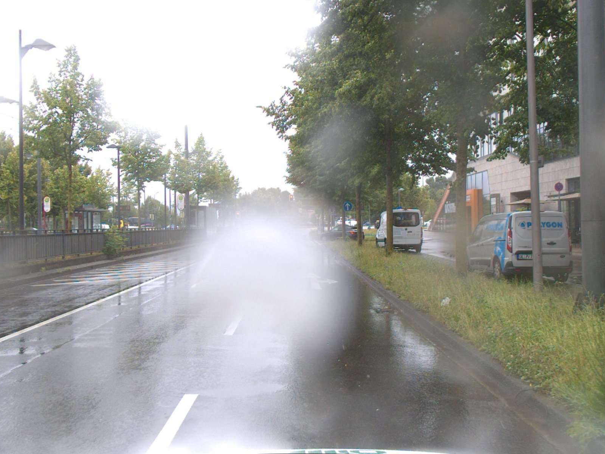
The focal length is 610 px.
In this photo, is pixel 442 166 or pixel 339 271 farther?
pixel 339 271

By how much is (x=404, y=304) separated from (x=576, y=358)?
663 cm

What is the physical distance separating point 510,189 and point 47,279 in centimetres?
3740

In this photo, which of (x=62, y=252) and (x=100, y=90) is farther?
(x=100, y=90)

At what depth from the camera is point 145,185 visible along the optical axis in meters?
32.8

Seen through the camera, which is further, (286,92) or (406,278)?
(286,92)

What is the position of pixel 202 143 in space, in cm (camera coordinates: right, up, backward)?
(-858, 683, -5251)

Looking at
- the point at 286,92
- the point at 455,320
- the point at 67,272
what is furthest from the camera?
the point at 286,92

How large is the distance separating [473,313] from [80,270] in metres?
15.2

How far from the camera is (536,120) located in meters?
12.2

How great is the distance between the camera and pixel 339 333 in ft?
124

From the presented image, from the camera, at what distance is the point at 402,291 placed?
12.5 m

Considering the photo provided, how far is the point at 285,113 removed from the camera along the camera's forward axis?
22.3 m

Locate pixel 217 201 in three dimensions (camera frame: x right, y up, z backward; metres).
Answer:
(-8.76, 2.51, -63.38)

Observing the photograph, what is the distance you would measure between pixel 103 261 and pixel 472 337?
62.3 ft

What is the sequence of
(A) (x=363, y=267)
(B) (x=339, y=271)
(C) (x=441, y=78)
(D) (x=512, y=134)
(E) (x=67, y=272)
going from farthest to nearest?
(B) (x=339, y=271) > (A) (x=363, y=267) > (E) (x=67, y=272) > (D) (x=512, y=134) > (C) (x=441, y=78)

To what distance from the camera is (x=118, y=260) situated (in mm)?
24934

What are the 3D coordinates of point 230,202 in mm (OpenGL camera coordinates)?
(-8378, 2728, -70704)

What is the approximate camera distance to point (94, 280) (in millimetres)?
16815

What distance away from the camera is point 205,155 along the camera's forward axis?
52354 millimetres

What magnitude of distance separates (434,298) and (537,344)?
4088mm

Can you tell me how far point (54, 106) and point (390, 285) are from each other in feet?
45.1

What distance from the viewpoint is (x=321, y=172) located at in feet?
115
